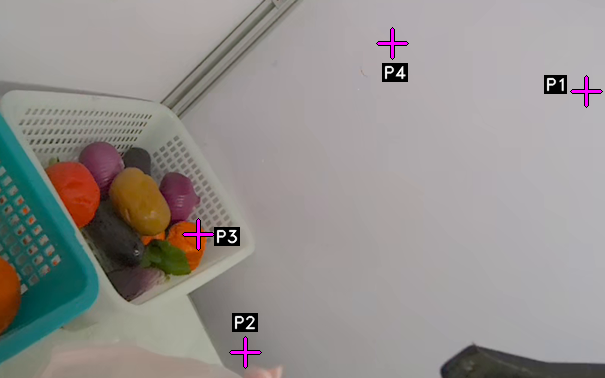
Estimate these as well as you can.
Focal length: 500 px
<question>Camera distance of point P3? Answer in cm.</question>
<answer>Close to 72.5 cm.</answer>
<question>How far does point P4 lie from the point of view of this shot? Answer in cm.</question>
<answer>Its depth is about 71.1 cm.</answer>
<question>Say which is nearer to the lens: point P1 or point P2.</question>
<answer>Point P1 is nearer.</answer>
